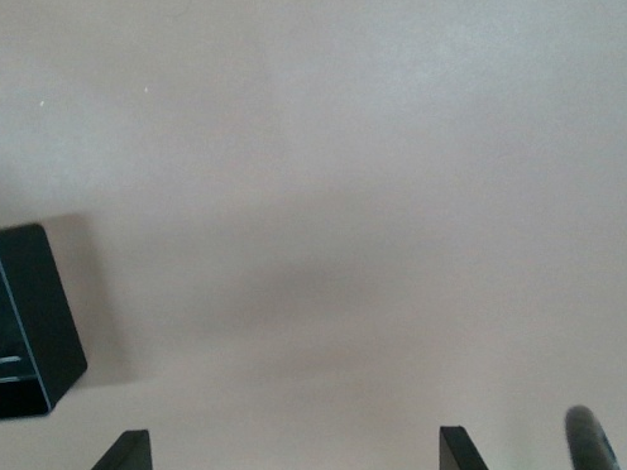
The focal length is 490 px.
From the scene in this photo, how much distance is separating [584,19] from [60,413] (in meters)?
0.860

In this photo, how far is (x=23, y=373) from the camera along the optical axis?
696 mm

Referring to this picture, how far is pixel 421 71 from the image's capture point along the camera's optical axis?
55.7 cm

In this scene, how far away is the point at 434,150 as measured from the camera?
0.574 metres

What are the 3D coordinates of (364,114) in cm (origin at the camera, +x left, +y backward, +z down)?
(-6.0, -57.6, -14.0)

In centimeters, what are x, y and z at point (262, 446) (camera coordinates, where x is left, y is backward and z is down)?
(7.4, -69.6, 30.7)

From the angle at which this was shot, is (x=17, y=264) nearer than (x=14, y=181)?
Yes

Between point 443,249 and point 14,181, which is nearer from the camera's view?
point 443,249

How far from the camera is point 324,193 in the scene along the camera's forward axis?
1.975ft

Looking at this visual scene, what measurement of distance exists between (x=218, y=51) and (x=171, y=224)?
0.722 feet

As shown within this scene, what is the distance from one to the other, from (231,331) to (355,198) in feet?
0.807

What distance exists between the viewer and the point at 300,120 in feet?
1.924

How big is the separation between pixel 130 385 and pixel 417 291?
0.430 metres

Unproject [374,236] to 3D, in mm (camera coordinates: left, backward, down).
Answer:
(-76, -606, 3)

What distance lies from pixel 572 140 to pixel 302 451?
0.540 metres

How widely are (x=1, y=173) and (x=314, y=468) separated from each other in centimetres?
58.6

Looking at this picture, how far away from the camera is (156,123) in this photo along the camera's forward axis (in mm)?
609

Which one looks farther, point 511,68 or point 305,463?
point 305,463

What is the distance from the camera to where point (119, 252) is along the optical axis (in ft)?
2.146

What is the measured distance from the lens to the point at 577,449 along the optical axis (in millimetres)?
116

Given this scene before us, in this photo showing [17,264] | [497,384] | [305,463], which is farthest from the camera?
[305,463]

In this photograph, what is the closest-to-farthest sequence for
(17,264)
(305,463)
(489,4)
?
(489,4) < (17,264) < (305,463)

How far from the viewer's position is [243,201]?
0.618m
